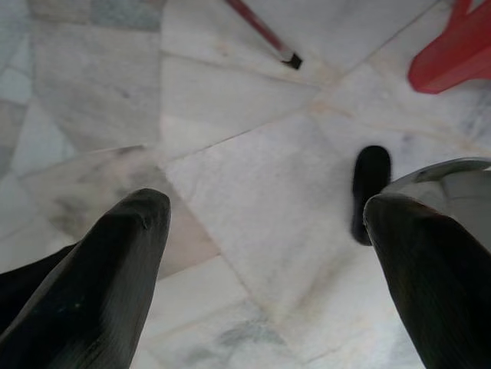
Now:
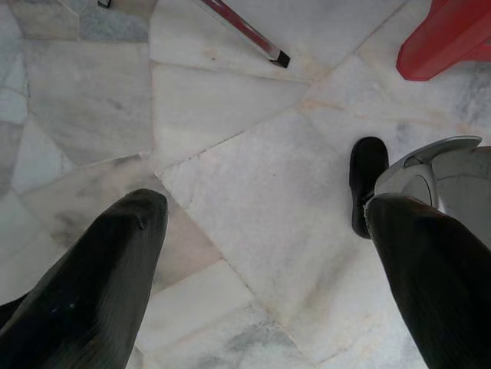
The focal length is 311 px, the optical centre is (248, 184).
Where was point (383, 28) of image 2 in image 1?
[398, 37]
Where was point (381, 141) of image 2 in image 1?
[386, 150]
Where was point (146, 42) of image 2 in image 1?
[158, 32]
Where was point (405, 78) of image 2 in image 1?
[415, 90]
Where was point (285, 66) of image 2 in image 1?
[297, 68]
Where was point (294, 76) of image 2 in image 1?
[305, 79]
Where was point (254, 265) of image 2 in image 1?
[251, 263]
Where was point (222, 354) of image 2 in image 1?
[213, 348]
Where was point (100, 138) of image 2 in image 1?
[105, 126]
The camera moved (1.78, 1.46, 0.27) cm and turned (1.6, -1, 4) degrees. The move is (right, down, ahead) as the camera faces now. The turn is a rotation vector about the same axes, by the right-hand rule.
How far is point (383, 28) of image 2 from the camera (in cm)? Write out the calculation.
Same point in image 1: (398, 37)
Lens distortion: small
Without the rotation = (398, 37) rotated by (-1.6, 1, -4) degrees = (392, 36)
Shift in x = 392 - 383 = 9 px, too small to triangulate
Depth by eye ≈ 58.6 cm
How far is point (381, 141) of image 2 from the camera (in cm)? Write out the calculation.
Same point in image 1: (386, 150)
Lens distortion: small
Without the rotation = (386, 150) rotated by (-1.6, 1, -4) degrees = (390, 149)
Shift in x = 390 - 381 = 9 px, too small to triangulate
Depth by eye ≈ 59.4 cm
